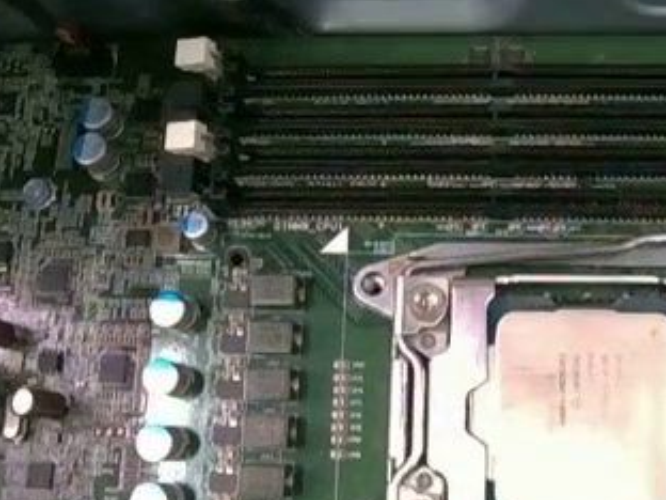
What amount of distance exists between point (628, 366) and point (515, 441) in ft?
0.093

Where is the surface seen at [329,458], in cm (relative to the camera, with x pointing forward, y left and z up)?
(18.5, 0.0, -4.5)

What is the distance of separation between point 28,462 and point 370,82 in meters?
0.116

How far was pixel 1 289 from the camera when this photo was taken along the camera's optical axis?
0.208 m

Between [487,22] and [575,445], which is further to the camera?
[487,22]

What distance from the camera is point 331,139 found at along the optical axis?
203mm

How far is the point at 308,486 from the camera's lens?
18.4 centimetres

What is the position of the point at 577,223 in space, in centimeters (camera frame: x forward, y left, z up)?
(18.8, -5.6, 0.6)

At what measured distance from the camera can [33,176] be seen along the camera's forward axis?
21.4cm

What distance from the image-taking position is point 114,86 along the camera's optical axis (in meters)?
0.217

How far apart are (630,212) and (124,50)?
0.130 m

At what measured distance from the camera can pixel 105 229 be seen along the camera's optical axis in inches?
8.16

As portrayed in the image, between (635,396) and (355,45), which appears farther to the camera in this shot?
(355,45)

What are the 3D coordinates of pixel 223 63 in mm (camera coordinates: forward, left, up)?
(198, 24, 42)

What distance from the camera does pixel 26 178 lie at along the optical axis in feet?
0.703

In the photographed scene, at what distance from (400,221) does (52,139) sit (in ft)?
0.290

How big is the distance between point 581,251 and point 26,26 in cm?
14.4

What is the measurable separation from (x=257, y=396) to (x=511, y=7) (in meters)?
0.107

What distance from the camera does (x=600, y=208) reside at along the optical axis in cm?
18.7

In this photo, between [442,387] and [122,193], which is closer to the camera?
[442,387]

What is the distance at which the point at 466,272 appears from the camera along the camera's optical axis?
0.619 feet
